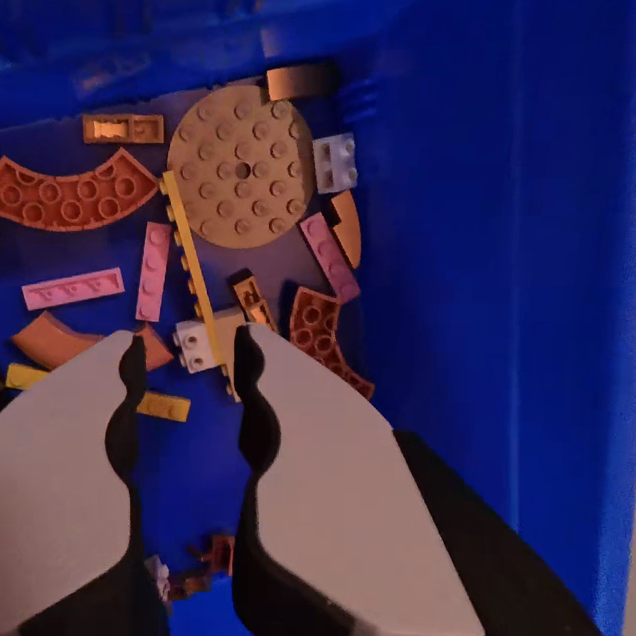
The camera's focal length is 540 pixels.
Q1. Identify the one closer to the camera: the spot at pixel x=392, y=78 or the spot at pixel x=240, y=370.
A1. spot at pixel x=240, y=370

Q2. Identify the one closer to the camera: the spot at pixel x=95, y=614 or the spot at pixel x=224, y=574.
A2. spot at pixel x=95, y=614

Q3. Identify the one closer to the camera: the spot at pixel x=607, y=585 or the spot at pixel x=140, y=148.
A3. spot at pixel x=607, y=585

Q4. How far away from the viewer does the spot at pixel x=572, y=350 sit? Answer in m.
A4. 0.119

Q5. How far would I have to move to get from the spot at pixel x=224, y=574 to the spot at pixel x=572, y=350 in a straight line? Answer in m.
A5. 0.159

